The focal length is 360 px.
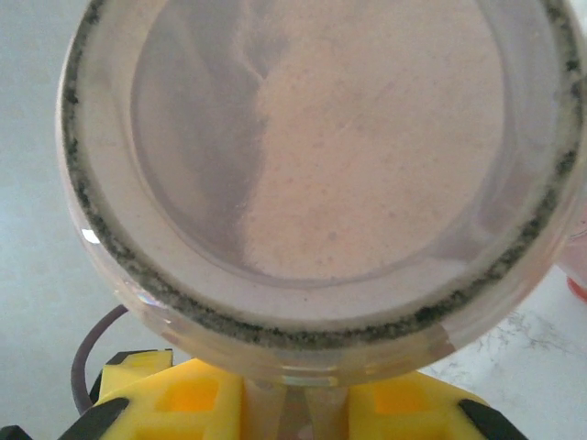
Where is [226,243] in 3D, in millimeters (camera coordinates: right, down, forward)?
(-11, 3, 58)

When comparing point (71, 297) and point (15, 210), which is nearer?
point (15, 210)

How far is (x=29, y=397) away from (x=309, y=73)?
0.774 meters

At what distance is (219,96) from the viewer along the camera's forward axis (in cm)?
6.2

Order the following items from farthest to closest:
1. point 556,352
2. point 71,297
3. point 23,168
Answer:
1. point 71,297
2. point 23,168
3. point 556,352

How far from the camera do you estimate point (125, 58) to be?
0.063m

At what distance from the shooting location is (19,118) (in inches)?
21.90

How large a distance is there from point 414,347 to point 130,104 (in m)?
0.061

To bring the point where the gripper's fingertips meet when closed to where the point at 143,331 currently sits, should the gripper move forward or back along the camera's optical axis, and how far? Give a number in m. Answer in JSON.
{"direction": "forward", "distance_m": 0.505}

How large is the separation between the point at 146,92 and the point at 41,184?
2.092ft

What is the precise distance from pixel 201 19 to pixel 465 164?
5.2 centimetres

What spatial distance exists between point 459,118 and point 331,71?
23 mm

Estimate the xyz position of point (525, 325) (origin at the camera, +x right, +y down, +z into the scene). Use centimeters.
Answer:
(26.8, 11.9, 41.4)

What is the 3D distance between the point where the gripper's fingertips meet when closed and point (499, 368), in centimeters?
42.0

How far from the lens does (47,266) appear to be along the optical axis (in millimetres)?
591

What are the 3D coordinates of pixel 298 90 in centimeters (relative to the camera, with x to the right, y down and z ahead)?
(0.1, -2.3, 6.1)

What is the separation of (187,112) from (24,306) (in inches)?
27.23

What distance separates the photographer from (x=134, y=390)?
2.54 inches

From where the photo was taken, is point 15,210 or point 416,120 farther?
point 15,210

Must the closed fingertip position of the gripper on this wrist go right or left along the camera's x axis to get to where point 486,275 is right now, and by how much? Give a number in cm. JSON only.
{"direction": "right", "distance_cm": 2.7}

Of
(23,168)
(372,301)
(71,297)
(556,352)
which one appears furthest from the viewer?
(71,297)

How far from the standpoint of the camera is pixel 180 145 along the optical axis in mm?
62

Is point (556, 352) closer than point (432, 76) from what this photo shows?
No

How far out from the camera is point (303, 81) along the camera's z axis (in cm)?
6.2

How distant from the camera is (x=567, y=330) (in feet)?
1.229

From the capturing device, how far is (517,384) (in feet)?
1.267

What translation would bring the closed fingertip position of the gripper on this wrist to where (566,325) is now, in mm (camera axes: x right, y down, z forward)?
(288, 73, 284)
